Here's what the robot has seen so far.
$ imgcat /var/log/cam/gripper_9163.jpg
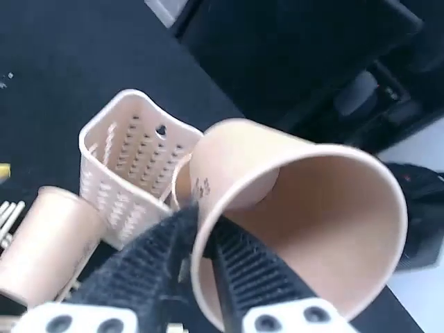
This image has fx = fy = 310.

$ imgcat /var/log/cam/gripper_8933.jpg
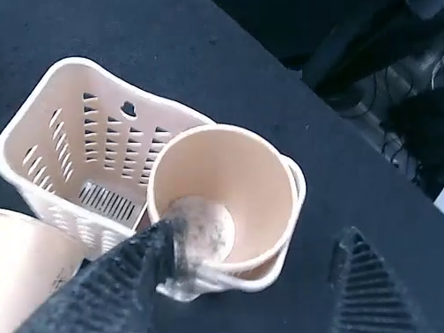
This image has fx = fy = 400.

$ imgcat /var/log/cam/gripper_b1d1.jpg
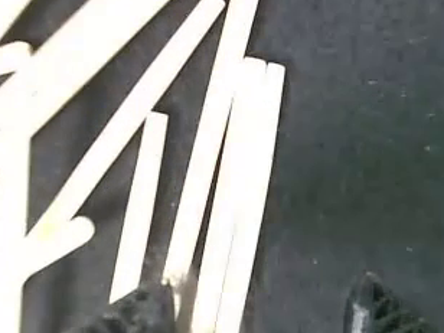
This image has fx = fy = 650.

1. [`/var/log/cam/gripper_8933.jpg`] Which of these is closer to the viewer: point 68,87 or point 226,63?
point 68,87
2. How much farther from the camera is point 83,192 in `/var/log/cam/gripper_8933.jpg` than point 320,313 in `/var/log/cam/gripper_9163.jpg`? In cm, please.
26.1
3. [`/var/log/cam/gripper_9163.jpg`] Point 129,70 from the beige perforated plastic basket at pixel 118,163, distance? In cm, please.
16.1
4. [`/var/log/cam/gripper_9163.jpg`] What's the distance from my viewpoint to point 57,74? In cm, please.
40.1
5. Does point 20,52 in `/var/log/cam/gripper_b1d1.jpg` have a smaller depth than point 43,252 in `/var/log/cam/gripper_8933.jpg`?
yes
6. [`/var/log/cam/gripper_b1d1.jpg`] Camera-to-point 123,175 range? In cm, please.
15.3
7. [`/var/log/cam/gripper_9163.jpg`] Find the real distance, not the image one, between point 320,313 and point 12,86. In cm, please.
41.6
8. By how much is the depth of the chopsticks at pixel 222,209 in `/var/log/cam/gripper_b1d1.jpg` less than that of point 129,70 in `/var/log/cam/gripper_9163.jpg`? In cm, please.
29.9
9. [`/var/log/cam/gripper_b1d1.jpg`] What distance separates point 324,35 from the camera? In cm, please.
14.5
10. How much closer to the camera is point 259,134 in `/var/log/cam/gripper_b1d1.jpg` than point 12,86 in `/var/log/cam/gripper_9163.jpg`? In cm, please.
22.4
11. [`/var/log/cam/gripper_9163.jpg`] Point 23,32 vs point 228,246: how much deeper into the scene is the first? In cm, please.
30.2
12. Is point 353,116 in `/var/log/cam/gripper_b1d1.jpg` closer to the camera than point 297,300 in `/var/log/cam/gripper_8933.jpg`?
yes
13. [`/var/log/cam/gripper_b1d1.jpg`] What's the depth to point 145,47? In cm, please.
14.6
